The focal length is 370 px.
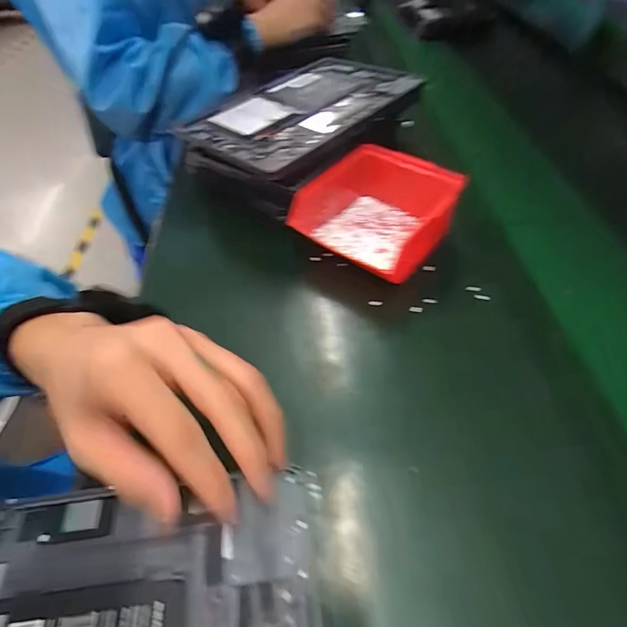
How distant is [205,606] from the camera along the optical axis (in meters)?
0.176

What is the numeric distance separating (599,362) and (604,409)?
0.063 metres

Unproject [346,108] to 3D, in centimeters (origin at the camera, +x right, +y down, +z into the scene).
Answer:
(3.8, -23.4, 42.7)

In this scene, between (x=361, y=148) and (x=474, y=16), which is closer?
(x=361, y=148)

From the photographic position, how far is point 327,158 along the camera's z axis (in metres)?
0.385

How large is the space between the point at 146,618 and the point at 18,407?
32.25 inches

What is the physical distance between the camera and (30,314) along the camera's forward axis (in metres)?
0.244

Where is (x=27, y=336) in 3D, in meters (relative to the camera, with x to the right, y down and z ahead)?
(-0.176, 0.014, 0.231)

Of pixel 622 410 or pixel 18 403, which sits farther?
pixel 18 403

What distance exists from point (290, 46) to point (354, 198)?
349 mm

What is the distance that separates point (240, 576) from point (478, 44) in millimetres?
1084

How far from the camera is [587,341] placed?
47.6cm

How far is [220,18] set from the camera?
52.8 centimetres

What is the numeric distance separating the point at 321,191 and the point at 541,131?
1.131 meters

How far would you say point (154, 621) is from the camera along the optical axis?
174 millimetres

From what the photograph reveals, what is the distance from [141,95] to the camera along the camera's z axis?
0.529 metres

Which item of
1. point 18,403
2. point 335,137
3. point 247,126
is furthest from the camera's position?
point 18,403

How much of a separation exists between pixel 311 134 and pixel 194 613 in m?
0.400

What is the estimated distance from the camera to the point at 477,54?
874mm

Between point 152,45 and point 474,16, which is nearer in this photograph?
point 152,45

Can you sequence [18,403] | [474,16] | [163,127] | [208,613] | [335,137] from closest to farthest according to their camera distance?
[208,613] → [335,137] → [163,127] → [18,403] → [474,16]

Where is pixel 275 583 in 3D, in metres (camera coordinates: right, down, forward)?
(-0.018, 0.129, 0.179)

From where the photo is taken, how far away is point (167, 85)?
516 mm
